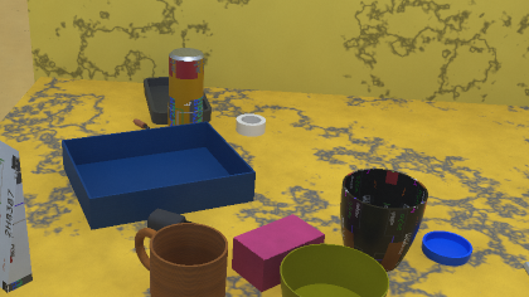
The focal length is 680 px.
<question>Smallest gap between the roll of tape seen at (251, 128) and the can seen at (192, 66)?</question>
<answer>approx. 5.7 cm</answer>
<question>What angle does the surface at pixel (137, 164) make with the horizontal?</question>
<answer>approx. 0 deg</answer>
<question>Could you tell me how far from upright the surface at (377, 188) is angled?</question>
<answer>approx. 4 deg</answer>
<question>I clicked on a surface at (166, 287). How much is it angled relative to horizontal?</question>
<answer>approx. 90 deg</answer>
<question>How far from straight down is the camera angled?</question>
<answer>approx. 64 deg</answer>
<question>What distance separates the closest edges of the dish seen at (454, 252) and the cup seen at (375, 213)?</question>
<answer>approx. 2.6 cm</answer>
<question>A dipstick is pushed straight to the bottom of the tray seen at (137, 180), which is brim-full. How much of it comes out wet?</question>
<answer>approx. 4.1 cm</answer>
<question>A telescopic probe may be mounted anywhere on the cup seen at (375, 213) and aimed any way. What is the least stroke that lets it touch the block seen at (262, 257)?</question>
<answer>approx. 2.4 cm</answer>
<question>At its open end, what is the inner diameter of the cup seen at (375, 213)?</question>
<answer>approx. 8.8 cm</answer>
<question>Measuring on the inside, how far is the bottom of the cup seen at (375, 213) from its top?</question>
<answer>approx. 9.0 cm</answer>
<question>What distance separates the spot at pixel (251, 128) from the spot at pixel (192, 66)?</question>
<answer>approx. 14.6 cm</answer>
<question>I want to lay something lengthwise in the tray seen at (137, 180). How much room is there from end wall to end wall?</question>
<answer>approx. 21.1 cm</answer>
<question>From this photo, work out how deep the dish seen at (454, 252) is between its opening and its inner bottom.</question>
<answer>approx. 0.9 cm</answer>
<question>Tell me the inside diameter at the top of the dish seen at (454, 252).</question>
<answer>approx. 5.2 cm</answer>
